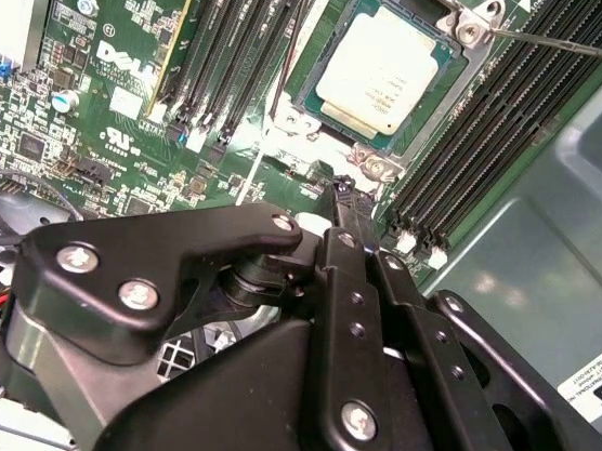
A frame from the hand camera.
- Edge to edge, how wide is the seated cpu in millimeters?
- 43 mm.
